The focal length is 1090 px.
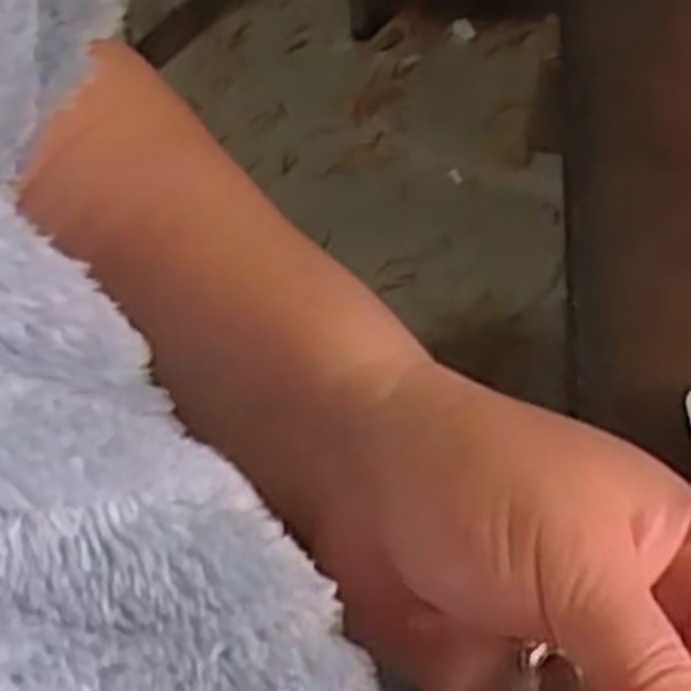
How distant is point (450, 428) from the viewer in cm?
24.2

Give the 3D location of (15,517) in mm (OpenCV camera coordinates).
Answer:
(-54, 28, 190)

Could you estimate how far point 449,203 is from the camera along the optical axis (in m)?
1.17

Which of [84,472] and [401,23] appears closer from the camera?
[84,472]

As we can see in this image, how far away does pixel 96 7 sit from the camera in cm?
30.8

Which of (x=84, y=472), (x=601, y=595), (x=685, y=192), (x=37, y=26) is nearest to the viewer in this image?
(x=84, y=472)

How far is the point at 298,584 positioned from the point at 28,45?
0.16 metres

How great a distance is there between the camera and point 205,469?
0.22m

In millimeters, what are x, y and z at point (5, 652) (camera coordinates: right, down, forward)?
(-53, 48, 184)

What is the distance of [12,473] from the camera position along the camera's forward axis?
18.3 cm

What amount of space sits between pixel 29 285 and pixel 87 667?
0.256 ft

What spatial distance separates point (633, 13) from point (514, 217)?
2.593 feet

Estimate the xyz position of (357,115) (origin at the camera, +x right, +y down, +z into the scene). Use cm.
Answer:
(1.4, -25.6, 119.4)

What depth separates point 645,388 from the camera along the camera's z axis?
0.33m

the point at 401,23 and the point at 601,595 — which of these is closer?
the point at 601,595

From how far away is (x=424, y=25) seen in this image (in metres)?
1.25

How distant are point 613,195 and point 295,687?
0.20 m

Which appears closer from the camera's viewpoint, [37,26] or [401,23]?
[37,26]

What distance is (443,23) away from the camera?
1243 mm

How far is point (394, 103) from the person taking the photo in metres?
1.19

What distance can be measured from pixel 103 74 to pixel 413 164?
0.88 meters

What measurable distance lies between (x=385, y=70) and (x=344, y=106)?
6.2 cm

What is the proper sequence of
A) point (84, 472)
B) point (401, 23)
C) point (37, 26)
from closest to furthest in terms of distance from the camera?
point (84, 472) < point (37, 26) < point (401, 23)
